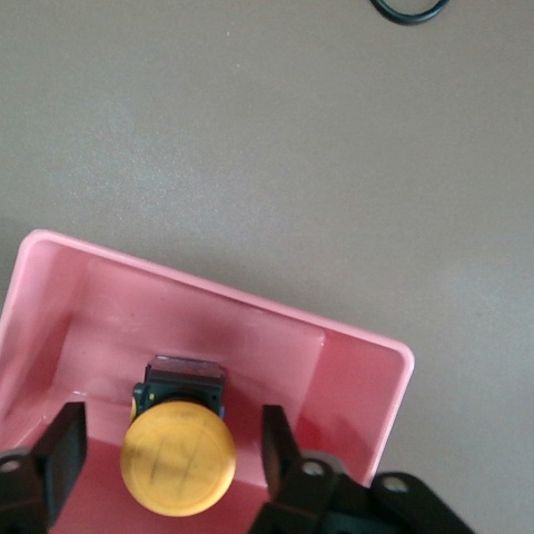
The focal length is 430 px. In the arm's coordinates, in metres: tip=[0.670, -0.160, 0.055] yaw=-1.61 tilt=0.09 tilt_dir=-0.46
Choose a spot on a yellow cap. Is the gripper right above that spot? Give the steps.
Yellow cap: pixel (178, 458)
Spot straight below the gripper: (176, 425)
Gap right in the picture ≈ 0.000 m
Gap up in the picture ≈ -0.002 m
Picture right, in the arm's axes = (cos(yaw), sin(yaw)) = (cos(-1.61), sin(-1.61)) = (-0.039, -0.999)
Picture up, in the arm's axes = (-sin(yaw), cos(yaw)) = (0.999, -0.039)
Move = gap right × picture right + gap up × picture up = 0.000 × (-0.039, -0.999) + (-0.002) × (0.999, -0.039) = (-0.002, 0.000) m
Goal = tip + move = (0.670, -0.160) + (-0.002, 0.000) = (0.668, -0.160) m
Distance to move = √((-0.002)² + 0.000²) = 0.002 m
Lined up (within 0.02 m)? 0.002 < 0.02, so yes
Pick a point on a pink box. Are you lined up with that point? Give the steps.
Pink box: pixel (89, 312)
Spot straight below the gripper: (176, 425)
Gap right in the picture ≈ -0.044 m
Gap up in the picture ≈ 0.037 m
Picture right, in the arm's axes = (cos(yaw), sin(yaw)) = (cos(-1.61), sin(-1.61)) = (-0.039, -0.999)
Picture up, in the arm's axes = (-sin(yaw), cos(yaw)) = (0.999, -0.039)
Move = gap right × picture right + gap up × picture up = -0.044 × (-0.039, -0.999) + 0.037 × (0.999, -0.039) = (0.039, 0.043) m
Goal = tip + move = (0.670, -0.160) + (0.039, 0.043) = (0.709, -0.117) m
Distance to move = √(0.039² + 0.043²) = 0.058 m
Lined up (within 0.02 m)? 0.058 ≥ 0.02, so no
